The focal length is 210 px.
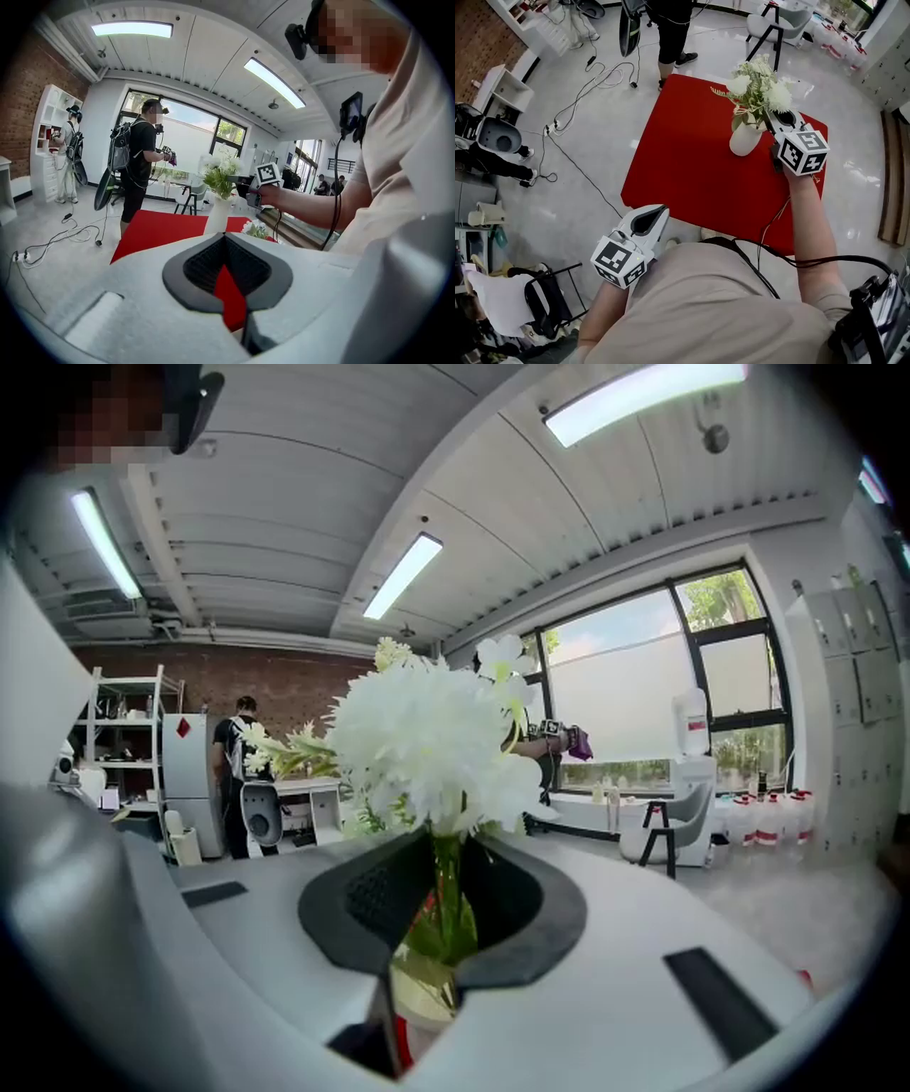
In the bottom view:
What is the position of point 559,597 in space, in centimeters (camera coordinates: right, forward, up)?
(129.6, 218.2, 147.6)

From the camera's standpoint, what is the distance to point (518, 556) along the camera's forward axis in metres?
1.802

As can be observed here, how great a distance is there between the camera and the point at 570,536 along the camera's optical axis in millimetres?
1473

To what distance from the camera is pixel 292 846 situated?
2.015m

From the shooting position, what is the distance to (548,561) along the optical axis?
1.835m

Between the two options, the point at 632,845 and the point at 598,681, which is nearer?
the point at 632,845

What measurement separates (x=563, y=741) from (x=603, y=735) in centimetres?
183.8

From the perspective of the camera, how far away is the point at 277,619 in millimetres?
2332

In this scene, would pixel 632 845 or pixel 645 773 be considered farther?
pixel 645 773

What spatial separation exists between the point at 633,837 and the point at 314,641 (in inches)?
147.11

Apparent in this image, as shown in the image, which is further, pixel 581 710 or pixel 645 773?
pixel 581 710

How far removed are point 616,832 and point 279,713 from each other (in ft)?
13.840

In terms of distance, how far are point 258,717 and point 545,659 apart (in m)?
3.877

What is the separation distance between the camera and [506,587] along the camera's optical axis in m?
2.324

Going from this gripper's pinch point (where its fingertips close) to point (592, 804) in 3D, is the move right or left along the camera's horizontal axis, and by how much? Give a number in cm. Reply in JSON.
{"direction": "right", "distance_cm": 149.1}

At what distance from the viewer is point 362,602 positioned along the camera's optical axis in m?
2.393

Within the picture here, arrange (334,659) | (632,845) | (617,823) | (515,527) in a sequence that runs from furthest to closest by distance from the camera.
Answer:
(334,659) → (617,823) → (515,527) → (632,845)

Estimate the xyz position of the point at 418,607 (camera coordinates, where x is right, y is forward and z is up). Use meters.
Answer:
(-0.418, 2.662, 1.531)

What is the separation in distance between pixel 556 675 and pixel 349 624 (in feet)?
9.797

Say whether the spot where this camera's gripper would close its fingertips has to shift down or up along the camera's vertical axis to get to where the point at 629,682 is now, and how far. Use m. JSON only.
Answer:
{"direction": "up", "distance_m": 0.483}

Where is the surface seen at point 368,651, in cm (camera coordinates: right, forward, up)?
(-121.9, 304.2, 106.1)

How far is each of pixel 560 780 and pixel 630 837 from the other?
165.6 centimetres

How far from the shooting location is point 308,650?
263.0 cm

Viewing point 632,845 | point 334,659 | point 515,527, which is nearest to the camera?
point 632,845

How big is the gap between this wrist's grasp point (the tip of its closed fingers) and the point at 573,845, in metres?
2.447

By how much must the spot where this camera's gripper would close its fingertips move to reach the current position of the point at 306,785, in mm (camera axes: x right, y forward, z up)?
(-1698, 2122, -699)

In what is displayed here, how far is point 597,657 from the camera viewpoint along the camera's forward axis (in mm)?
2210
